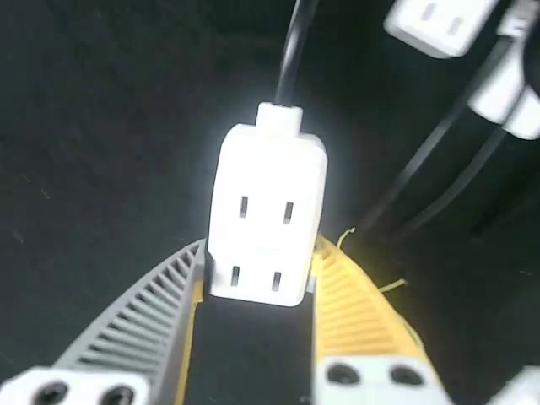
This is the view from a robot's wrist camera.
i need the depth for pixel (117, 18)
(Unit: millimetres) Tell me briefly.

The camera sees pixel (117, 18) at a depth of 178 millimetres.

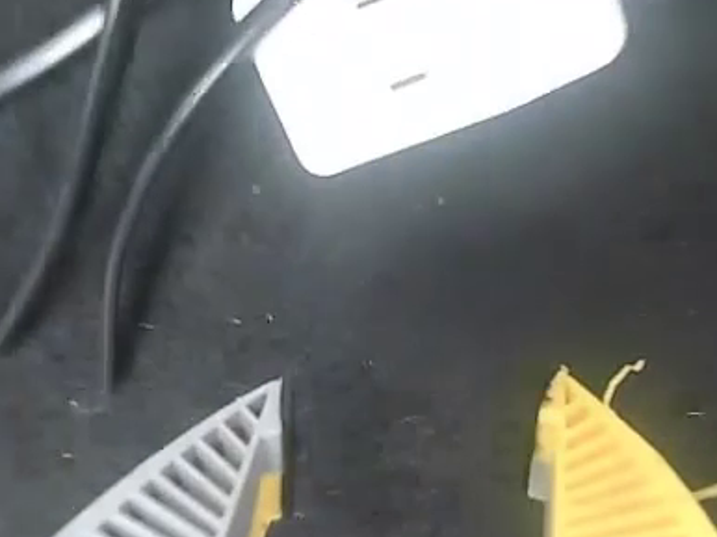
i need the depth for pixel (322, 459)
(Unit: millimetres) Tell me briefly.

The camera sees pixel (322, 459) at a depth of 168 millimetres.

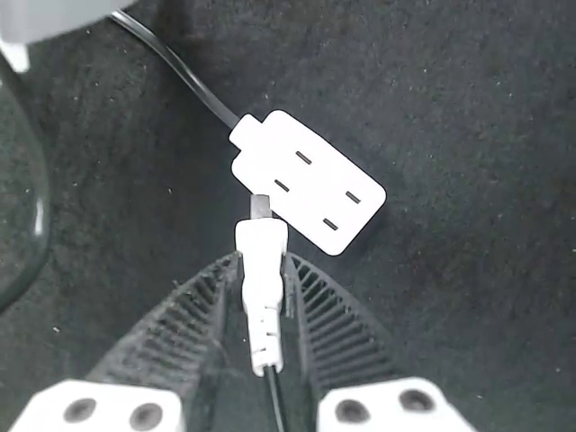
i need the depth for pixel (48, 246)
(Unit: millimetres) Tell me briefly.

The camera sees pixel (48, 246) at a depth of 169 millimetres.

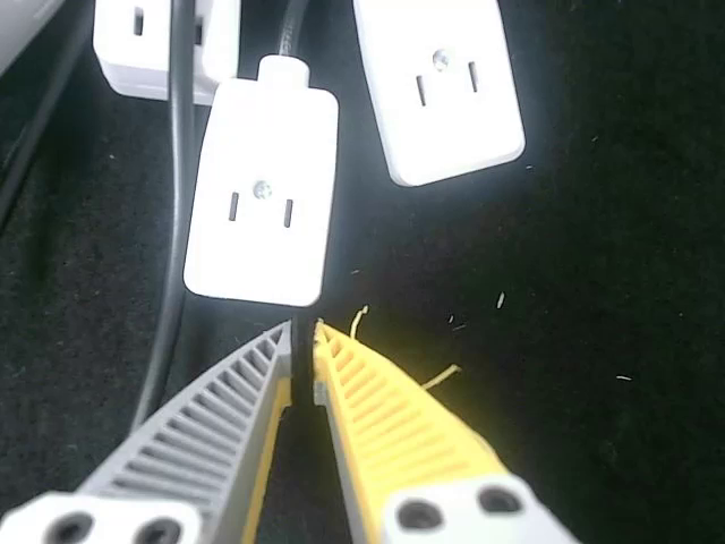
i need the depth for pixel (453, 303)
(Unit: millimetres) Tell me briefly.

The camera sees pixel (453, 303) at a depth of 134 millimetres.

